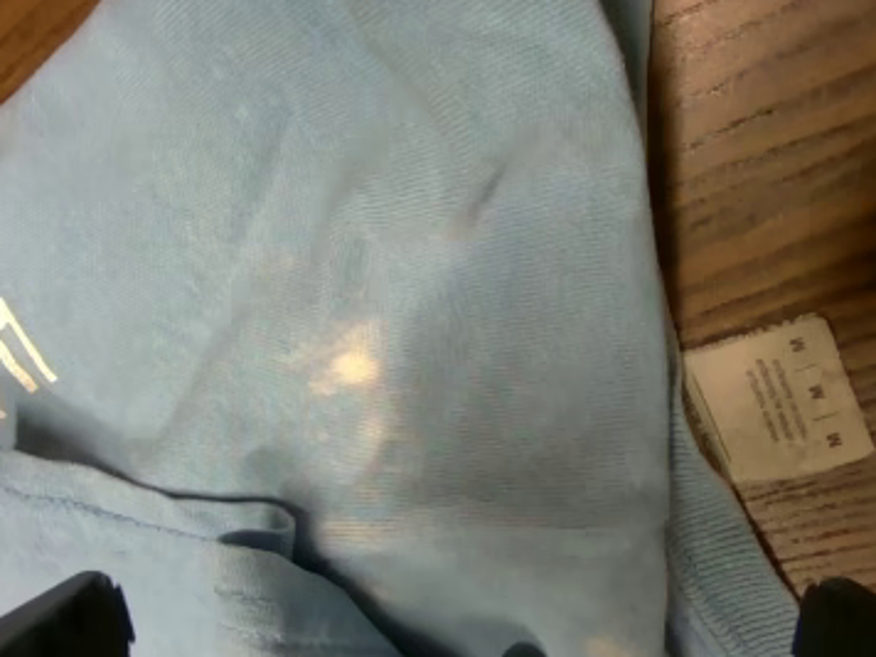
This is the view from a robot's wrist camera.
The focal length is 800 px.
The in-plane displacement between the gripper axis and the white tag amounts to 52 millimetres right and 5 millimetres up.
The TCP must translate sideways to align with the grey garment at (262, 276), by 40 millimetres left.
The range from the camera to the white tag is 135 millimetres.
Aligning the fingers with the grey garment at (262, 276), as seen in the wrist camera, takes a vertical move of 13 millimetres up.
